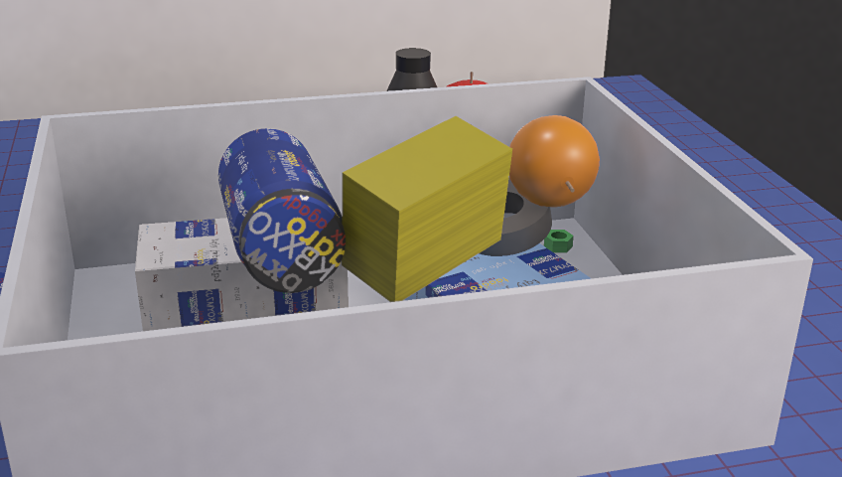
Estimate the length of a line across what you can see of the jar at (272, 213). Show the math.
Actual size ≈ 5.7 cm
Edge pixels: (232, 234), (327, 187)
Size in pixels = √((327 - 232)² + (234 - 187)²) = 106 px
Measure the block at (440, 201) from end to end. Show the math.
Actual size ≈ 10.2 cm
Edge pixels: (344, 250), (509, 167)
Size in pixels = √((509 - 344)² + (250 - 167)²) = 185 px
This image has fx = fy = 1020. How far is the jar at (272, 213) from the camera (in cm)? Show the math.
Depth = focal length · actual size / size in pixels = 1020 · 5.7 / 106 = 54.8 cm
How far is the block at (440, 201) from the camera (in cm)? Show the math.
Depth = focal length · actual size / size in pixels = 1020 · 10.2 / 185 = 56.2 cm
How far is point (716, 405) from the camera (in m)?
0.56
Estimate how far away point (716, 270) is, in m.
0.52
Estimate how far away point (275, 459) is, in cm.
50.2
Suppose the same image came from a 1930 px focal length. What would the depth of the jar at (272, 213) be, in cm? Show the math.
Depth = focal length · actual size / size in pixels = 1930 · 5.7 / 106 = 103.8 cm
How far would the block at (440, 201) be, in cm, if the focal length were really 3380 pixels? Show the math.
Depth = focal length · actual size / size in pixels = 3380 · 10.2 / 185 = 186.4 cm
